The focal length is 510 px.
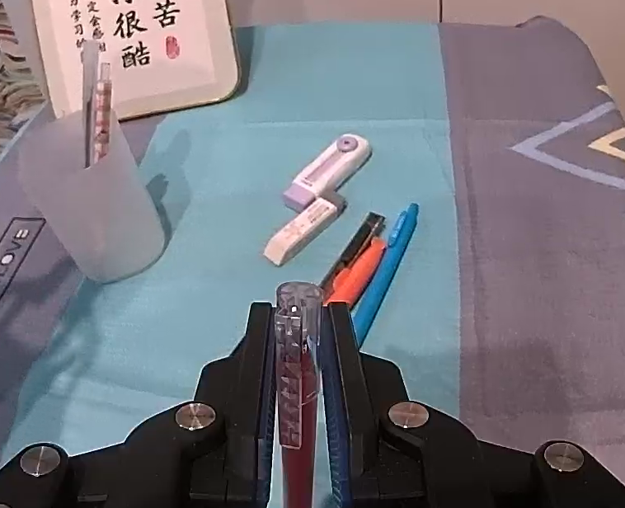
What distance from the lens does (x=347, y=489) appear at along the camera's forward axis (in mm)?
73

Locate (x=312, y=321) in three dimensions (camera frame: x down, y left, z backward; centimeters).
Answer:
(1.6, 0.0, -11.7)

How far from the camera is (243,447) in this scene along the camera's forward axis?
0.262ft

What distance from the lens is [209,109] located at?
44.2 cm

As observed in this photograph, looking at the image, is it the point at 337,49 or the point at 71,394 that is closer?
the point at 71,394

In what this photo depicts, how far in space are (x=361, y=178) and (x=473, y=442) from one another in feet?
0.980

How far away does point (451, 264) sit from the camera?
307 mm

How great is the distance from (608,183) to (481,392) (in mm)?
193

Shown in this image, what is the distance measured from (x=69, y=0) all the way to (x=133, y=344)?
32.6 cm

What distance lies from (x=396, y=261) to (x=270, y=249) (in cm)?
8.0

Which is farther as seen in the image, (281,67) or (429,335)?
(281,67)

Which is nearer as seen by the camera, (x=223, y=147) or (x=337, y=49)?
(x=223, y=147)

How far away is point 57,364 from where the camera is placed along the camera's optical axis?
0.946 feet

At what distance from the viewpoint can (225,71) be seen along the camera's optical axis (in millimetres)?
431

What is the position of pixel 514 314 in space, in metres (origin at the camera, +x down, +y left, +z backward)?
(0.037, -0.117, -0.278)

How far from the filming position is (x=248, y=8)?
72.0cm

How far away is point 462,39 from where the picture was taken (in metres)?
0.472

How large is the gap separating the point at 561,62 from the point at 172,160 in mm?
379

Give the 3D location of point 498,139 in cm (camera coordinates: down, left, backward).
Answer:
(-8.6, -14.6, -37.1)

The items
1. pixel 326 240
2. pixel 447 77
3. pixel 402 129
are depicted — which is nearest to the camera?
pixel 326 240

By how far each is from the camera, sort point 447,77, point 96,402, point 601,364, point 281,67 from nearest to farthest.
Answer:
point 601,364
point 96,402
point 447,77
point 281,67

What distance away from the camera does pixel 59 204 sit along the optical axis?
0.269 meters

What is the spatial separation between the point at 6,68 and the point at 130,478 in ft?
4.099
